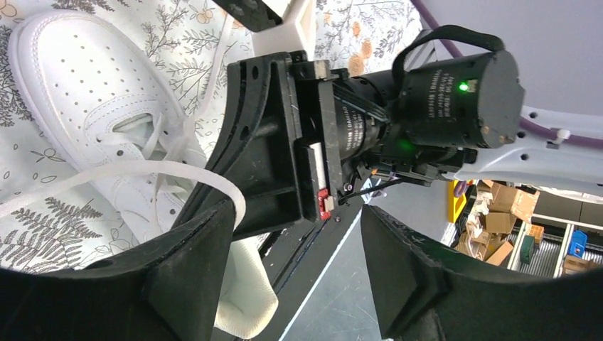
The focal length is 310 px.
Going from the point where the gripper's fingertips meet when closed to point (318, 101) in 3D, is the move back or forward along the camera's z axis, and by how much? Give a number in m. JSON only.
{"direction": "forward", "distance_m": 0.020}

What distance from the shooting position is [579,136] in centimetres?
23.0

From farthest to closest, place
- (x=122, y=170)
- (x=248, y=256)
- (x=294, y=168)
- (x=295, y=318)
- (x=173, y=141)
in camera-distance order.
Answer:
(x=295, y=318) > (x=248, y=256) > (x=173, y=141) > (x=122, y=170) > (x=294, y=168)

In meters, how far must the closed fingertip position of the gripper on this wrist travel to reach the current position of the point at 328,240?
0.357

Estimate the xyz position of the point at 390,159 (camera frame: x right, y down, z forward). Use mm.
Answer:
(79, -13, 275)

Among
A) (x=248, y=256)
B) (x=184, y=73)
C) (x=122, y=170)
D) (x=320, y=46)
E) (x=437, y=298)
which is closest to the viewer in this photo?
(x=437, y=298)

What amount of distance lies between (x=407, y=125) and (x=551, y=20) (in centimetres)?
52.5

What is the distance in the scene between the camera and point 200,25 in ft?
0.997

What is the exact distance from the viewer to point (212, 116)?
0.327 m

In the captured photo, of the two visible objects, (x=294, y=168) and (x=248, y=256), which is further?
(x=248, y=256)

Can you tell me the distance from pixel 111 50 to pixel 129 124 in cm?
5.3

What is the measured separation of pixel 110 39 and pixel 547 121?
1.095 feet

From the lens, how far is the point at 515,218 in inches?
121.54

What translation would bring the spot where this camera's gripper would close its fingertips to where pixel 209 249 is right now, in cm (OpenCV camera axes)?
(-3.2, 0.9, -3.9)

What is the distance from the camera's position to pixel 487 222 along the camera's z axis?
322.9 cm

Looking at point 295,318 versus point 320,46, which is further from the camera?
point 295,318

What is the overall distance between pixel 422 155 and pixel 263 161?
149mm

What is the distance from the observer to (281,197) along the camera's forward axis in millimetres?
194

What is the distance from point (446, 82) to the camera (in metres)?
0.179

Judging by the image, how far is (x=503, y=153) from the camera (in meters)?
0.249

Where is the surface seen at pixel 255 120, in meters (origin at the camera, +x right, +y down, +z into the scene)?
(-0.025, -0.029, 0.165)

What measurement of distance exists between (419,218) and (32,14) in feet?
2.409

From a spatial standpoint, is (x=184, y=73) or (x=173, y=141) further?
(x=184, y=73)

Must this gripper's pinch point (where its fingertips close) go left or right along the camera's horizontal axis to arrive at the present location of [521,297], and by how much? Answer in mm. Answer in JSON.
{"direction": "right", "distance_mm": 34}

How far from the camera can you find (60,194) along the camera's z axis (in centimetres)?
24.4

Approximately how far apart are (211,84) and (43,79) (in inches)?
5.72

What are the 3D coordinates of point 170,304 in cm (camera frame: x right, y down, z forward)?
(-3.4, 3.4, 7.9)
